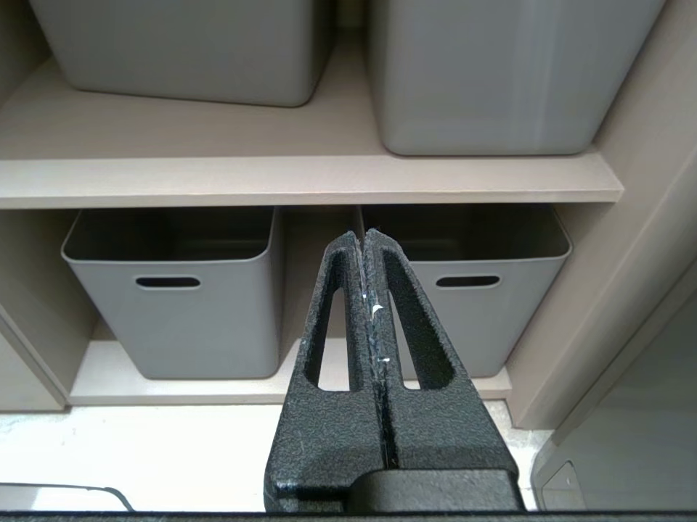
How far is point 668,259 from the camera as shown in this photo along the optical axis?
49.3cm

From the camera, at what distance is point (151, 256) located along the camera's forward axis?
76.2 centimetres

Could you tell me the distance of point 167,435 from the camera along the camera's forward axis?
0.74 meters

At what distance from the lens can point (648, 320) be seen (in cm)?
54.6

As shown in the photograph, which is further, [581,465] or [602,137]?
[581,465]

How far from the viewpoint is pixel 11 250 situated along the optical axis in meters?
0.58

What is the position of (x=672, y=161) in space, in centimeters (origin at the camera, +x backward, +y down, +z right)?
(-44.5, -9.2, 29.8)

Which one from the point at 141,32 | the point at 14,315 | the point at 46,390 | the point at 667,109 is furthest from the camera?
the point at 46,390

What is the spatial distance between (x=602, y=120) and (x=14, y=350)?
77.0 cm

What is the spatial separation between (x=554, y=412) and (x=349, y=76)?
0.59 metres

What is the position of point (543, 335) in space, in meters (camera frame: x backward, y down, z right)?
(-0.691, 0.107, 0.280)

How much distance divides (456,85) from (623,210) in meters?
0.23

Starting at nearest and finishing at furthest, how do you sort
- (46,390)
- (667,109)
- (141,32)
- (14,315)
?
(667,109) < (141,32) < (14,315) < (46,390)

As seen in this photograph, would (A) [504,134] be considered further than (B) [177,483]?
No

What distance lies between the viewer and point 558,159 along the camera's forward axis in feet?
1.75

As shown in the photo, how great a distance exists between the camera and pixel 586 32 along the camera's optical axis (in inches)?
16.73

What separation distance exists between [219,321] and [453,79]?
0.42 m

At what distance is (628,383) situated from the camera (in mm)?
539

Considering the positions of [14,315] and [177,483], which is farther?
[177,483]

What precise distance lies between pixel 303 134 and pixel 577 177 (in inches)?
12.06

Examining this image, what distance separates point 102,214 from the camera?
0.63 m

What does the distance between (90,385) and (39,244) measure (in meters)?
0.25

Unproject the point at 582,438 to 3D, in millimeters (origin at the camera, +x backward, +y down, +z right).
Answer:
(-616, 229, 300)
